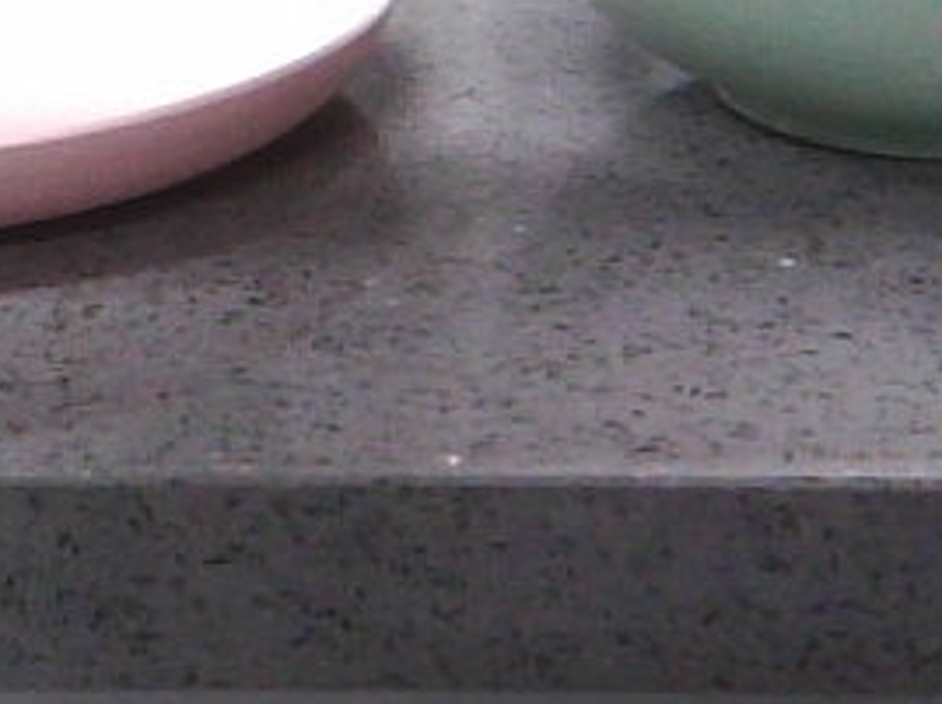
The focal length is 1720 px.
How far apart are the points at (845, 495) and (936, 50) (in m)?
0.090
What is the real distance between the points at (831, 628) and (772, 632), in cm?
0.9
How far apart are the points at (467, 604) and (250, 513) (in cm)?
3.5
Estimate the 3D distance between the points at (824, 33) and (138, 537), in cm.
14.6
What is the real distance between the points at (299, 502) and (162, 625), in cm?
3.0
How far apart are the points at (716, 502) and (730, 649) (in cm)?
2.6
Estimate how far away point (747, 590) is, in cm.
25.7
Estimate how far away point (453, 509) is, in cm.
25.2
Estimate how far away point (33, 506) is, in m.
0.251
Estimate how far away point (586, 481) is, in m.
0.251
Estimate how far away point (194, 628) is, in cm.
26.0
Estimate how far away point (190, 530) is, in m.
0.253
